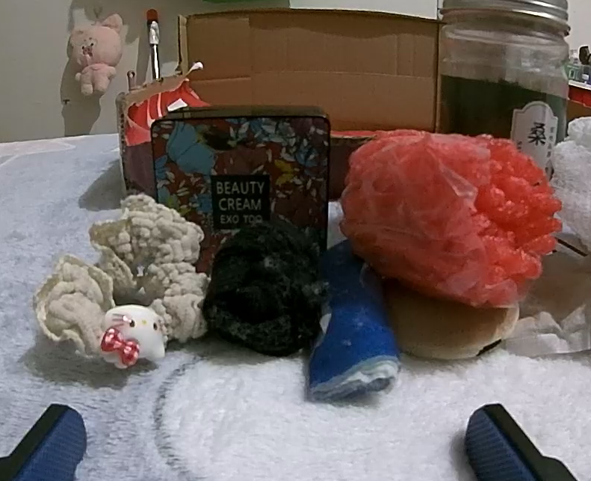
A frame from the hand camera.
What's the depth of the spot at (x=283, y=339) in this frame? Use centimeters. 13.3 cm
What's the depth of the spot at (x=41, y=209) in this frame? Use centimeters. 25.8 cm
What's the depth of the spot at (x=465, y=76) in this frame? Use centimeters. 16.7 cm
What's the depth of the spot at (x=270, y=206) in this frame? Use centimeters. 17.9 cm
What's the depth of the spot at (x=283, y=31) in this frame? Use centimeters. 46.6 cm
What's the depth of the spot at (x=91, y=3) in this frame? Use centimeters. 122.4 cm
